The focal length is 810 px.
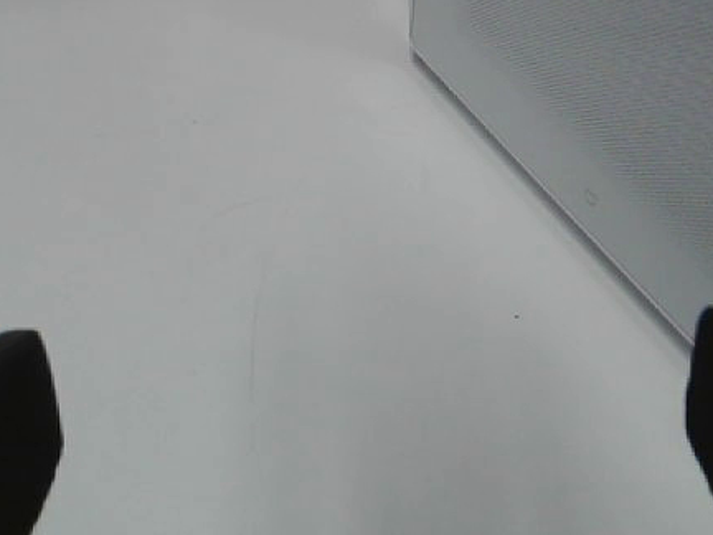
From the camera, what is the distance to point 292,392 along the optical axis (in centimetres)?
39.0

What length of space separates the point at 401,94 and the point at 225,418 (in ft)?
0.784

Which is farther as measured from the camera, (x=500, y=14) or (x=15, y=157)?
(x=15, y=157)

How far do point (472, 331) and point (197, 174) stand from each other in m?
0.184

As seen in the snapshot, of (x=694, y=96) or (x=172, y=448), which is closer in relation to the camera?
(x=694, y=96)

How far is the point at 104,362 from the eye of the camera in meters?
0.399

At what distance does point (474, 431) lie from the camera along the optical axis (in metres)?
0.379

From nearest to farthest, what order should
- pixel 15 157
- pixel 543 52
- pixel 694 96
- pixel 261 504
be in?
1. pixel 694 96
2. pixel 261 504
3. pixel 543 52
4. pixel 15 157

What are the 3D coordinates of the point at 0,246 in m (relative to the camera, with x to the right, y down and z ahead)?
(-0.188, -0.011, 0.439)

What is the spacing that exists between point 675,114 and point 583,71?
5.9 centimetres

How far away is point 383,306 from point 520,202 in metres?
0.107

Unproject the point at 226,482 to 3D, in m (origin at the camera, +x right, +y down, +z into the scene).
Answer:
(-0.056, 0.093, 0.365)

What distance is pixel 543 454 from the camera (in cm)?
37.3

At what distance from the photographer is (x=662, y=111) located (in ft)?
1.153

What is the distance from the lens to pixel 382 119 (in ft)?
1.639

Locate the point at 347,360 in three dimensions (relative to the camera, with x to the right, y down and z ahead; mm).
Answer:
(-4, 45, 400)

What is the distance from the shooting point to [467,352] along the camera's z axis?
0.404 meters

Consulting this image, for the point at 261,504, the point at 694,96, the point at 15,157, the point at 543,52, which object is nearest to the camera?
the point at 694,96

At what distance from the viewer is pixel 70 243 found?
441 millimetres

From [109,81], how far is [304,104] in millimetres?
126

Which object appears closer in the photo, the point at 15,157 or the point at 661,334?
the point at 661,334

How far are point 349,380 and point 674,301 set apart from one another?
0.166 metres

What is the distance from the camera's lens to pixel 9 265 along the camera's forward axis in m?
0.432
